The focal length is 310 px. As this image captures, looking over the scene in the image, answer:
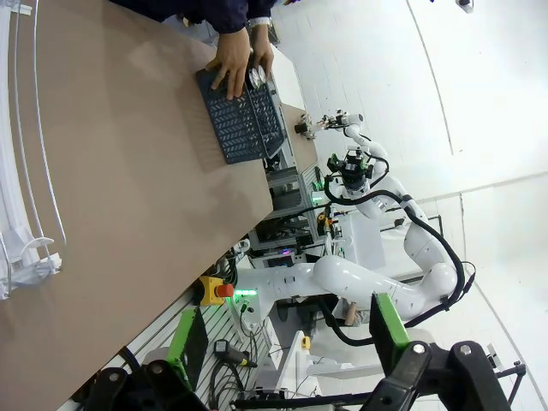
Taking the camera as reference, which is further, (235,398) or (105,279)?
(235,398)

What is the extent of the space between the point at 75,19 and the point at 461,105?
4137mm

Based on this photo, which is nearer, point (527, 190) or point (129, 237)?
point (129, 237)

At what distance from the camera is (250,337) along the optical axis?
1037 mm

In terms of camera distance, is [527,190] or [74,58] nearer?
[74,58]

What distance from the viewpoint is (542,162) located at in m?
2.996

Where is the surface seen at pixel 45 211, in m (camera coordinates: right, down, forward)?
(-0.287, 0.002, 0.317)

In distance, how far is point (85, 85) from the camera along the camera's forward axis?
1.303 ft

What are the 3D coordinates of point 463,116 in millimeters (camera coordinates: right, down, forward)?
(2409, -1196, 3336)

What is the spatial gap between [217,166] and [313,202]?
187.0 cm

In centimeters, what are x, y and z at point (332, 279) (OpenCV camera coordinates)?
(16.7, 19.8, 87.2)

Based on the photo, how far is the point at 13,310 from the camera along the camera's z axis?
244mm

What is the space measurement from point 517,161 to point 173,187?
14.037ft

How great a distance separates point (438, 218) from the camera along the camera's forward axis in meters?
3.682

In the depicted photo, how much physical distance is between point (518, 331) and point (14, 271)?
358.8cm

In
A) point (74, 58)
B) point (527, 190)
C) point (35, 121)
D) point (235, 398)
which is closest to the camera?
point (35, 121)

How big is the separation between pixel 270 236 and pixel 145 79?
2.655m

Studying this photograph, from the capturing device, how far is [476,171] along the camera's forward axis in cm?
340.8

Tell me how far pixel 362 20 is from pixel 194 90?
12.372 feet

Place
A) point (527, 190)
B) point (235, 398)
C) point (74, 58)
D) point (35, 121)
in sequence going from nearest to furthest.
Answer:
point (35, 121)
point (74, 58)
point (235, 398)
point (527, 190)

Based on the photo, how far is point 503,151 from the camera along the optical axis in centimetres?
321.2

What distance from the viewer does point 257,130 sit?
2.575ft

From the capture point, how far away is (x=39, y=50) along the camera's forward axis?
30.7cm
